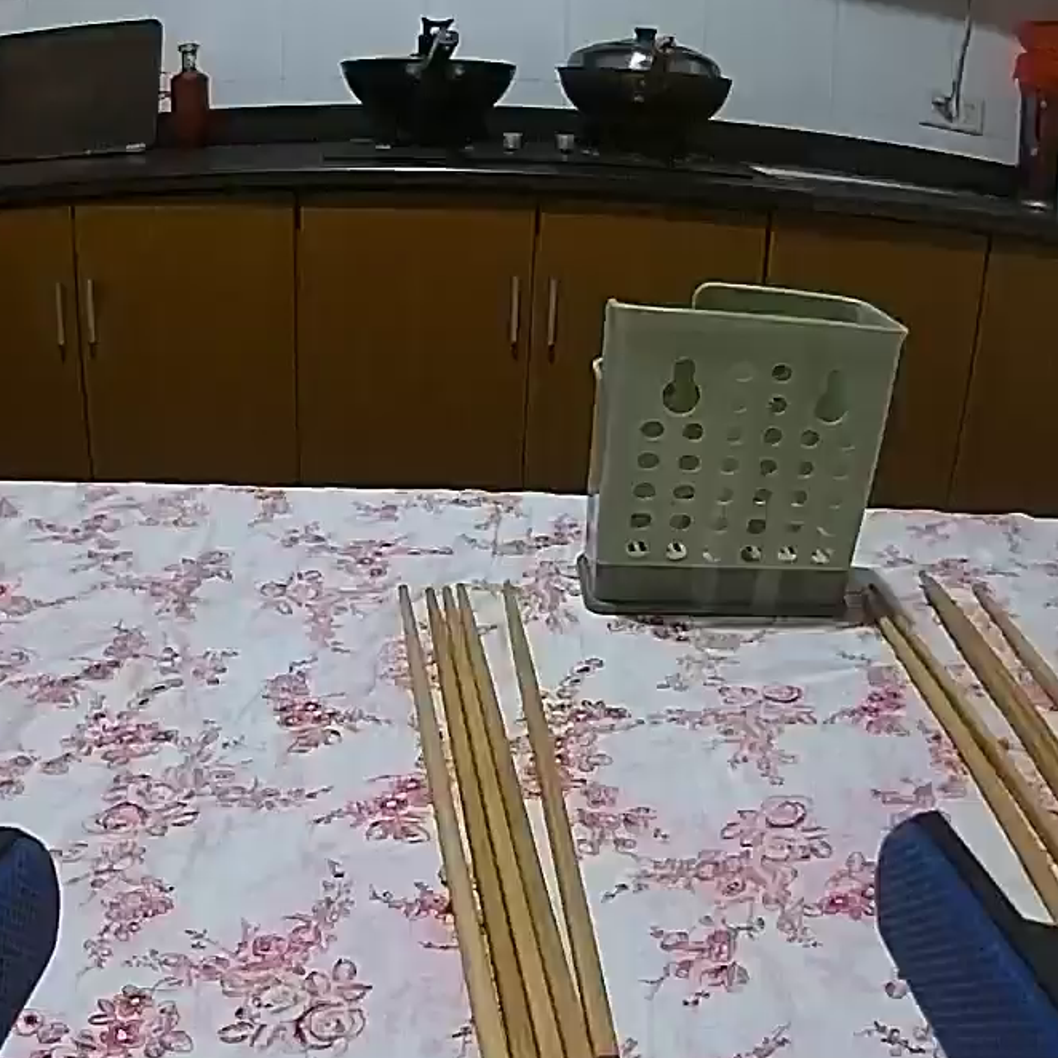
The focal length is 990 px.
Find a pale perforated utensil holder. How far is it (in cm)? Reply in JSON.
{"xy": [742, 414], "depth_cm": 41.2}
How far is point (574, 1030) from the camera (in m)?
0.235
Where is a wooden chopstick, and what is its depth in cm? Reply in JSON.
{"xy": [1044, 673], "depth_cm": 40.0}
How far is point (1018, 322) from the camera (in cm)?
154.6
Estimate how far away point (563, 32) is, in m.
1.867
